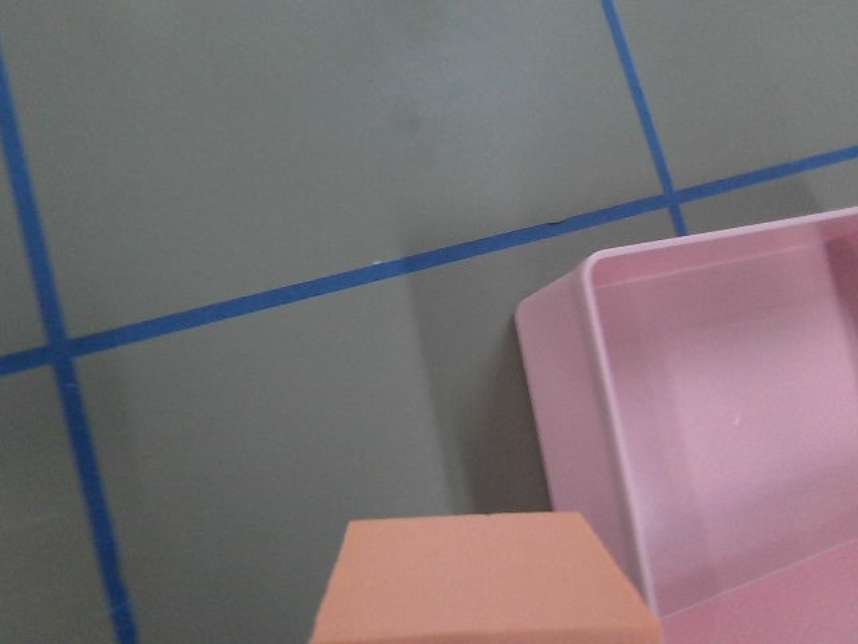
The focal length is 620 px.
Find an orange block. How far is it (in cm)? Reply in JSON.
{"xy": [534, 577], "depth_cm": 12.2}
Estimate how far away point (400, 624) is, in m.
0.106
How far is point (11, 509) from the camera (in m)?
0.312
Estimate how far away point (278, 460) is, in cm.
35.2
